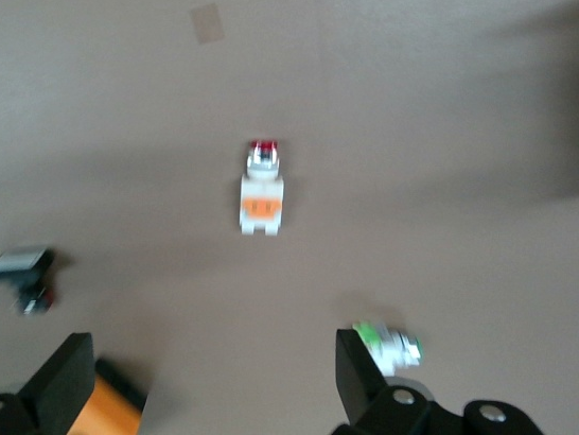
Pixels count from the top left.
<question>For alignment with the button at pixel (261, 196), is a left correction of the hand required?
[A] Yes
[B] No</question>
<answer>B</answer>
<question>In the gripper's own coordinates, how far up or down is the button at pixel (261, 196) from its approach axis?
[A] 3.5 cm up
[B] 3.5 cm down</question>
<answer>A</answer>
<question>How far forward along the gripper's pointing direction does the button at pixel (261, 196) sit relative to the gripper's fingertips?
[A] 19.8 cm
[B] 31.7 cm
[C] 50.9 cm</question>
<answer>A</answer>
